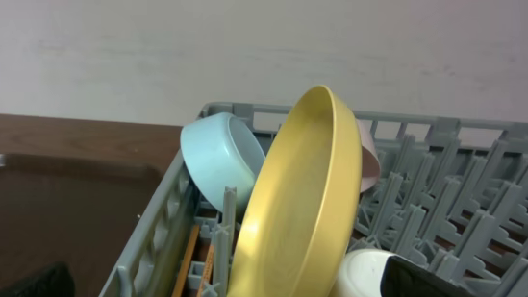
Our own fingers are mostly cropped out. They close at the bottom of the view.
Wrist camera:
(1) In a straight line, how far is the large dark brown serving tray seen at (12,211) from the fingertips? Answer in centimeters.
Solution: ~38.2 centimetres
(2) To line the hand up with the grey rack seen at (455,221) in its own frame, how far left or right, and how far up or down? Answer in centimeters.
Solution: 28.0 centimetres to the right; 13.7 centimetres down
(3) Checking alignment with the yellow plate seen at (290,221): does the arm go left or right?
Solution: right
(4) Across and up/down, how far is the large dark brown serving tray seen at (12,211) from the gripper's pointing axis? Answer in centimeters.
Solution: 25.7 centimetres to the left; 13.1 centimetres down
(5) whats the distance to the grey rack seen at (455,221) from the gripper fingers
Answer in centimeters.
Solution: ~39.5 centimetres
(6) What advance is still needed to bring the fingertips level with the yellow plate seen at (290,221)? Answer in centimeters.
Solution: ~14.0 centimetres
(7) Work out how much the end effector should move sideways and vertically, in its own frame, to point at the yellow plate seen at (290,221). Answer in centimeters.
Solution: 5.5 centimetres to the right; 6.9 centimetres down
